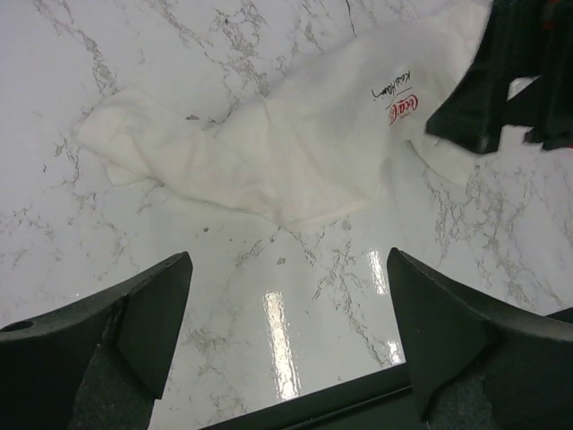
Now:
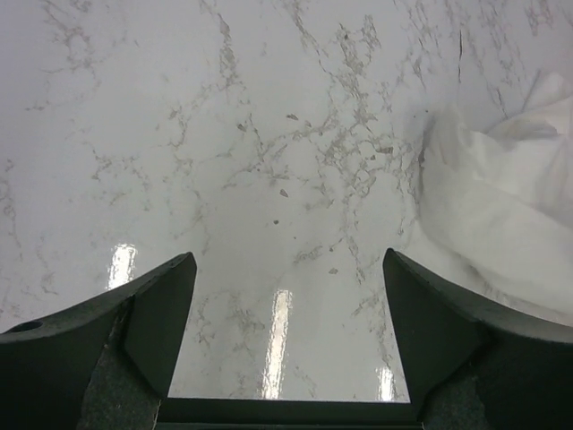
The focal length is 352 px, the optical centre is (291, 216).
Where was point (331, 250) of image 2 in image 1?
[273, 240]
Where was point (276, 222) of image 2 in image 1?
[206, 230]
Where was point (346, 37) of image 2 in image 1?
[226, 21]
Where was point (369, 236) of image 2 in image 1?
[307, 214]
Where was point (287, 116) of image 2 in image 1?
[187, 118]
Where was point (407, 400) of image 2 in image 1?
[393, 364]
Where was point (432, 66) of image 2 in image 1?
[324, 29]
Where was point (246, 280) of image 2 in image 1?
[191, 299]
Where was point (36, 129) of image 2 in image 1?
out of view
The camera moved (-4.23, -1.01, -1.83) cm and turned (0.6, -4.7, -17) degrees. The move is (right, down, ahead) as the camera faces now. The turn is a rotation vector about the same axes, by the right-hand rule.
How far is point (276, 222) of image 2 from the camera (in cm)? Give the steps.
Match in image 1: (206, 230)
Lens distortion: small
Without the rotation = (206, 230) rotated by (-0.6, 4.7, 17) degrees = (235, 213)
Shift in x = 235 - 276 = -41 px
Pixels from centre = 235 - 291 = -56 px
Depth = (focal length * move right - pixels from centre * move ahead) / shift = (352 * (-4.23) - (-56) * (-1.83)) / (-41) = (-1488.96 - 102.48) / (-41) = -1591.44 / (-41) = 38.8 cm
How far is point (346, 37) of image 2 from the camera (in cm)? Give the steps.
Match in image 1: (226, 21)
Lens distortion: small
Without the rotation = (226, 21) rotated by (-0.6, 4.7, 17) degrees = (314, 21)
Shift in x = 314 - 346 = -32 px
Pixels from centre = 314 - 291 = 23 px
Depth = (focal length * move right - pixels from centre * move ahead) / shift = (352 * (-4.23) - 23 * (-1.83)) / (-32) = (-1488.96 - (-42.09)) / (-32) = -1446.87 / (-32) = 45.2 cm
